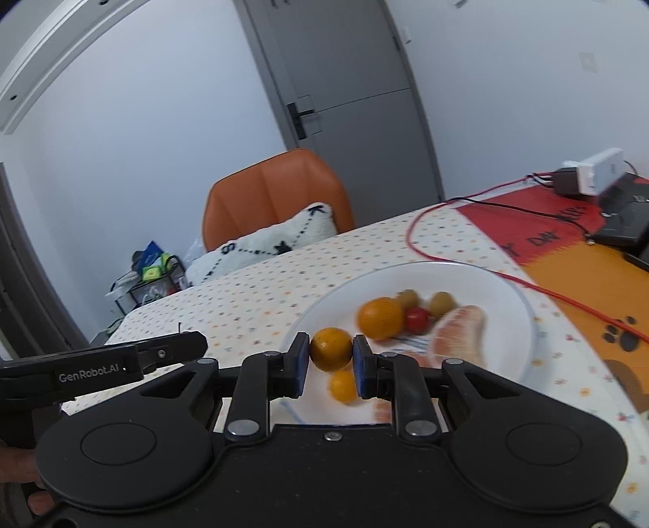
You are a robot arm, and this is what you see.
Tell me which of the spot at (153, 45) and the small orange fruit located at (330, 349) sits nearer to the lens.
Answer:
small orange fruit located at (330, 349)
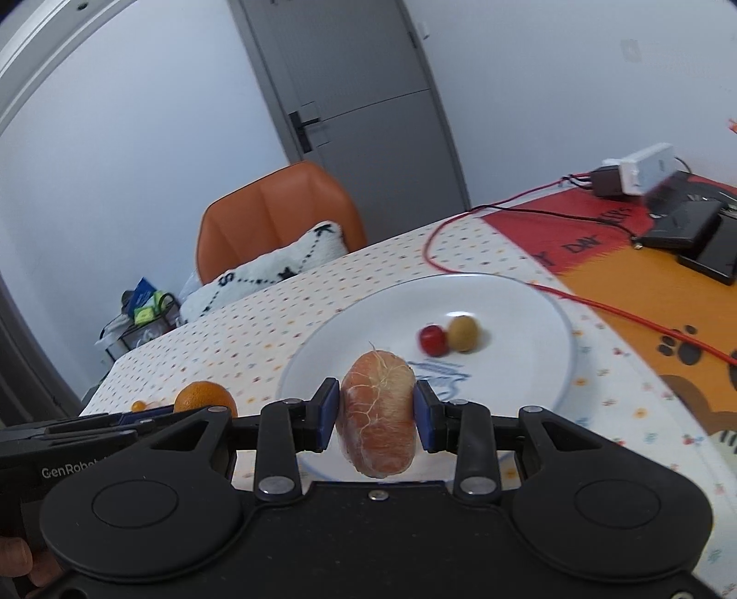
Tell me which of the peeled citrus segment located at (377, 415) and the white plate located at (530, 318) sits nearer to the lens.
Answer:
peeled citrus segment
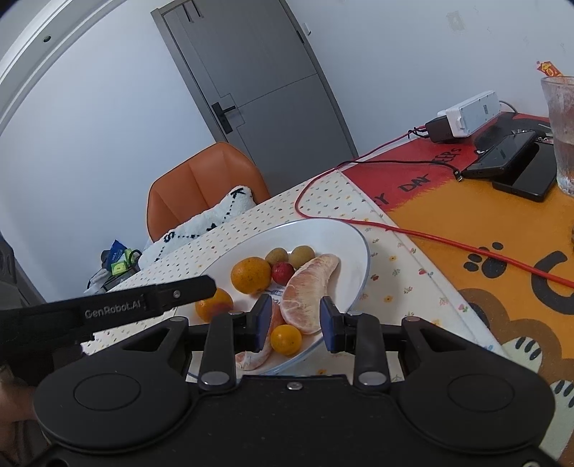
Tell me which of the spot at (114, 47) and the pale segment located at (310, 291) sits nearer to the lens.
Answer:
pale segment located at (310, 291)
